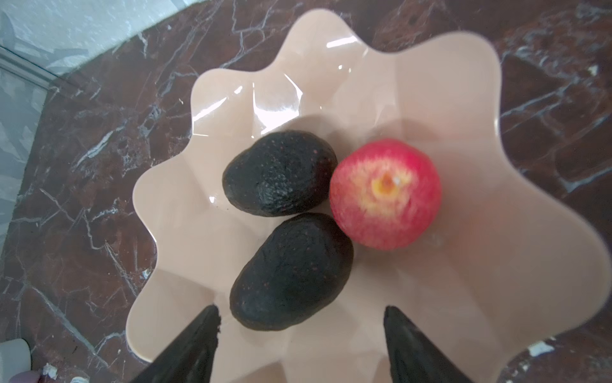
Q: In the camera's view, which way, left or right, should the red apple be pushed to move it toward the gripper?
A: left
Q: Looking through the wrist camera, on which side of the gripper would you find the red apple: left or right?
A: right
Q: Rotating the picture 90 degrees counterclockwise, which would sit farther left, the dark avocado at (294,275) or the red apple?
A: the red apple
